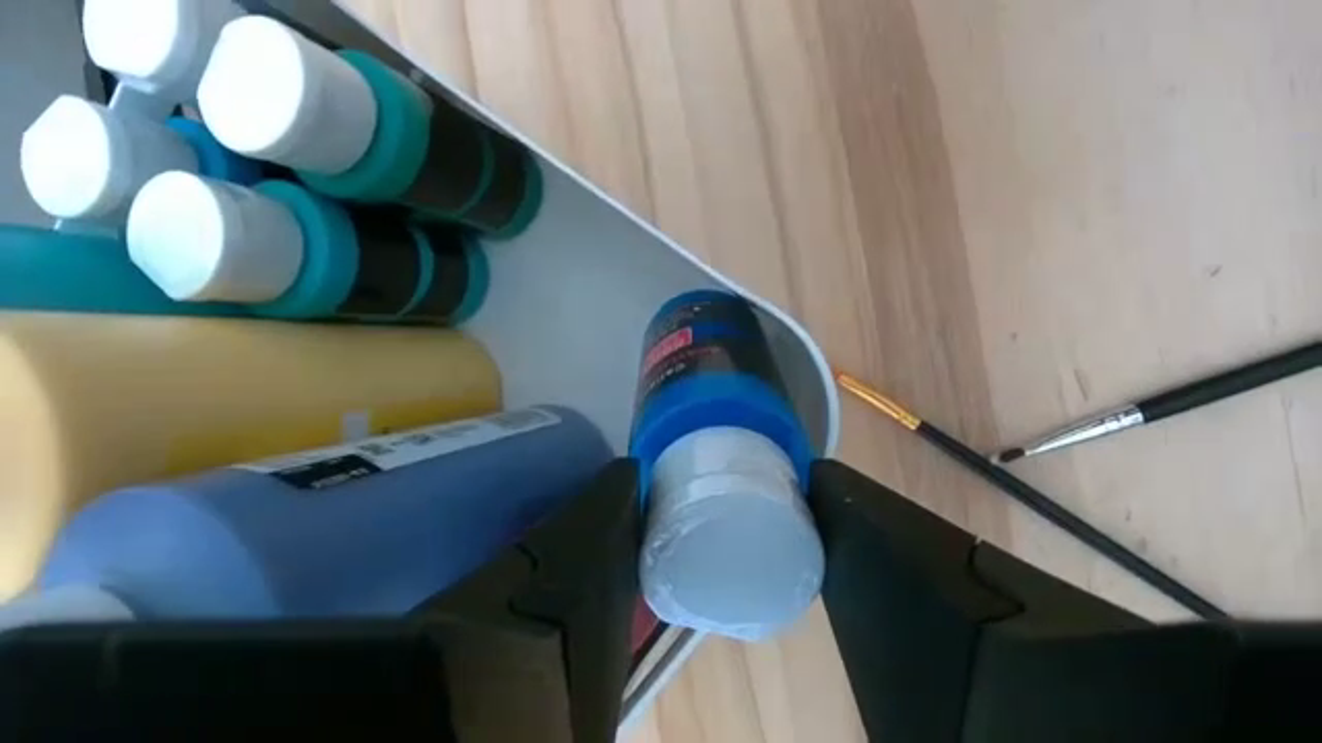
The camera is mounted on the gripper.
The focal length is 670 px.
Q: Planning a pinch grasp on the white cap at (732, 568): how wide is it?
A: Something like 2.3 cm.
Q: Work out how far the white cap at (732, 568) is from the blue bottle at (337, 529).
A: About 6.5 cm.
